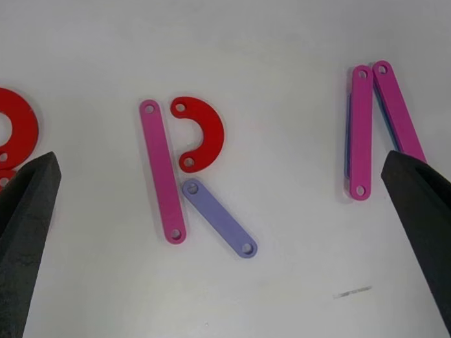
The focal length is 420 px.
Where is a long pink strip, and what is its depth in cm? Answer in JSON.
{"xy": [362, 73], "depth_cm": 40.0}
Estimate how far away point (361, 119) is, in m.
0.391
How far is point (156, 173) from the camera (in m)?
0.363
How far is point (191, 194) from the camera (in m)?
0.367
